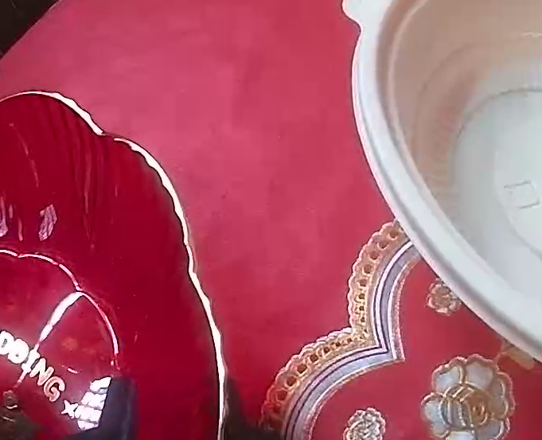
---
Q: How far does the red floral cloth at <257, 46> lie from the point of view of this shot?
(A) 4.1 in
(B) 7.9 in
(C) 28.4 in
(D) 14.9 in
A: B
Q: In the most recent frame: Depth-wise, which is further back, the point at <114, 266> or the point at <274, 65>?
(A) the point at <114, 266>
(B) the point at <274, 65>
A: B
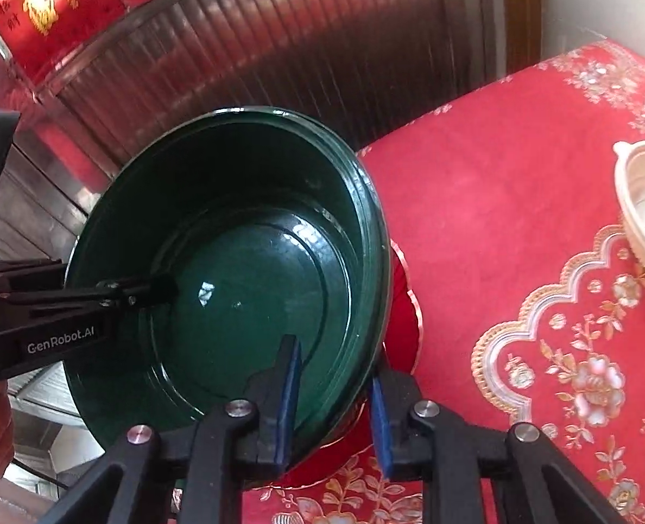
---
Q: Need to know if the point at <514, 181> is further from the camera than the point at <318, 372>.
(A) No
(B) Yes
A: B
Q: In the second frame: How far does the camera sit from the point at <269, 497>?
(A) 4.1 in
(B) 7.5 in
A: B
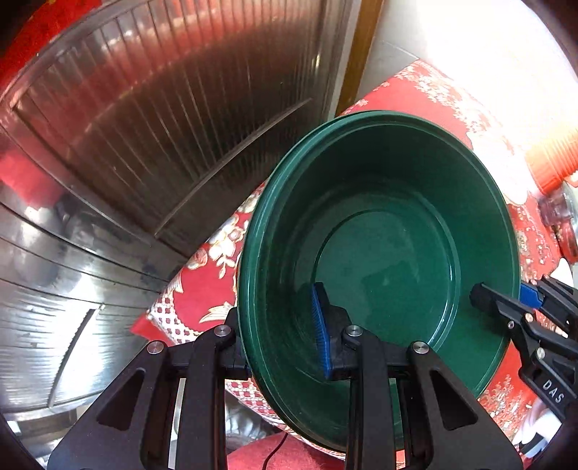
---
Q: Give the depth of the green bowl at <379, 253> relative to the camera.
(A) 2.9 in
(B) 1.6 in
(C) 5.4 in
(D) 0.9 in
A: C
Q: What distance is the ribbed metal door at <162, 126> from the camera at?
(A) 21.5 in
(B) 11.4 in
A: B
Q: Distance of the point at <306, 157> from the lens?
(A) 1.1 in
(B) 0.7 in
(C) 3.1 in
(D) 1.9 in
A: C
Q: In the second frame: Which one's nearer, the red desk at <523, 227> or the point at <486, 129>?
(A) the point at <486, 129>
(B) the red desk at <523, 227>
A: B
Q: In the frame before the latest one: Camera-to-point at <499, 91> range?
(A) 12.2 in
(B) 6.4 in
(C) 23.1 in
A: A
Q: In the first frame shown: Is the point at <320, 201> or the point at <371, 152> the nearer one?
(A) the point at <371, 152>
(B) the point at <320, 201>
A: A
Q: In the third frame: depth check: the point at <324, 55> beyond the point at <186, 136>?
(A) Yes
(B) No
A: A
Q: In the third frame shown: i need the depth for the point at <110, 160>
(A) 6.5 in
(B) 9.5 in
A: B
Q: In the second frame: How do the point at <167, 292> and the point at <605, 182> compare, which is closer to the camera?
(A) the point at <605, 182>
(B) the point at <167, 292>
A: B
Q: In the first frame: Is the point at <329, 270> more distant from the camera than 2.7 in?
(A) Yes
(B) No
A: A
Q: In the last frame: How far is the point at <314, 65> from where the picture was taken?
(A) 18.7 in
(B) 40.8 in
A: A
